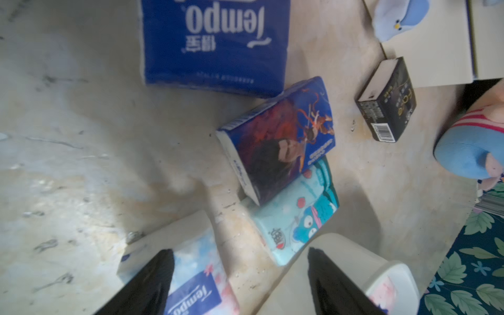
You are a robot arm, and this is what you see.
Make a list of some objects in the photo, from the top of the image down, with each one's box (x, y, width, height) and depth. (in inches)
blue tissue pack: [140, 0, 150, 98]; 3.3 in
blue plush toy: [372, 0, 58, 42]; 5.1 in
small black box: [356, 57, 60, 86]; 6.2 in
blue tissue pack: [216, 77, 119, 129]; 4.1 in
blue tissue pack: [240, 157, 99, 109]; 4.9 in

